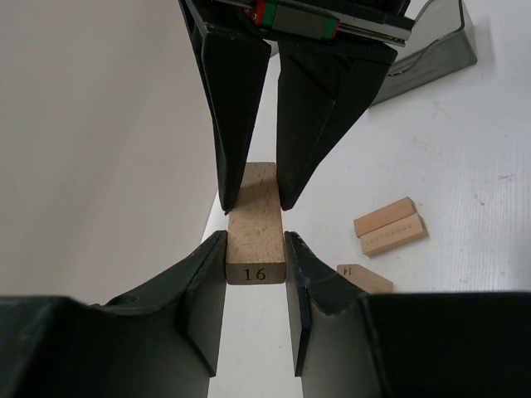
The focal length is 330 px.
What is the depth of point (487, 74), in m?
0.382
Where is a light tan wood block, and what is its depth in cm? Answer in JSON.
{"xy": [255, 260], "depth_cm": 12.5}
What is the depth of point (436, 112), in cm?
41.0
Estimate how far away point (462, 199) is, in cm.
34.5
